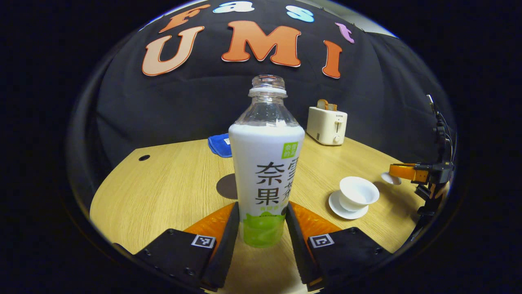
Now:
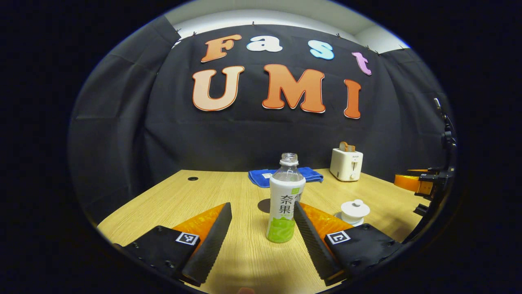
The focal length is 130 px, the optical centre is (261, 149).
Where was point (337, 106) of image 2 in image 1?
[315, 63]
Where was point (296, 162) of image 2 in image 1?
moved
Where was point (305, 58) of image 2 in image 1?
[280, 17]
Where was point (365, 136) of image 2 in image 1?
[345, 98]
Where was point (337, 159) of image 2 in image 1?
[317, 118]
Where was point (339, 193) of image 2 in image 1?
[324, 160]
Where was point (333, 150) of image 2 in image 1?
[310, 108]
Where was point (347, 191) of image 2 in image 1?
[332, 158]
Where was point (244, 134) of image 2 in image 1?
[199, 95]
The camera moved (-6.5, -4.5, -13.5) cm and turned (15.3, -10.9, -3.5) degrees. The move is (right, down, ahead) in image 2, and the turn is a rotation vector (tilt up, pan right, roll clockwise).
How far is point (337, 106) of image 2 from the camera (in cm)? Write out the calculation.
Match in image 1: (315, 63)
Lens distortion: too large to triangulate
Depth by eye ≈ 64.8 cm
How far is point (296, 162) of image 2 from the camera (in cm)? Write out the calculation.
Match in image 1: it moved, so can't triangulate
Depth by eye ≈ 20.0 cm
